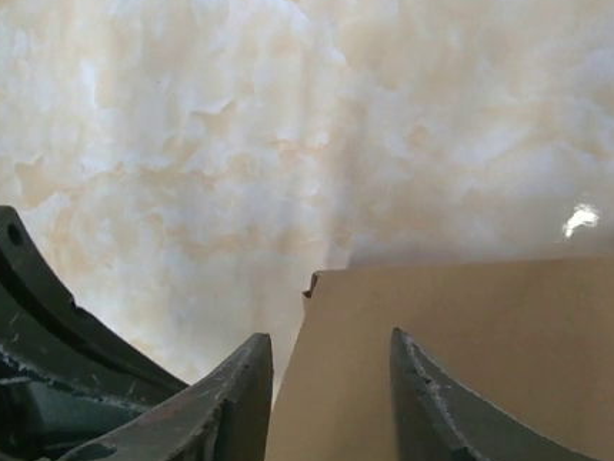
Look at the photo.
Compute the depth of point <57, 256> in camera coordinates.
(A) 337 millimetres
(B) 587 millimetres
(A) 337 millimetres
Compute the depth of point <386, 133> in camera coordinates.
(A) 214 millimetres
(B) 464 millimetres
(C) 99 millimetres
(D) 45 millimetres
(A) 214 millimetres
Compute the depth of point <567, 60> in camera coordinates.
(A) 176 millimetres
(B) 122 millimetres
(A) 176 millimetres
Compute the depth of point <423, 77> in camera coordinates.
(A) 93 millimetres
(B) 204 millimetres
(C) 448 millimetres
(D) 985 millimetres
(B) 204 millimetres
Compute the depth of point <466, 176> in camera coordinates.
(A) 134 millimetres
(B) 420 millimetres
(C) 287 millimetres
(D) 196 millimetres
(D) 196 millimetres
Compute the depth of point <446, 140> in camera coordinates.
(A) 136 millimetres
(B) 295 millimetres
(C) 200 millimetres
(C) 200 millimetres
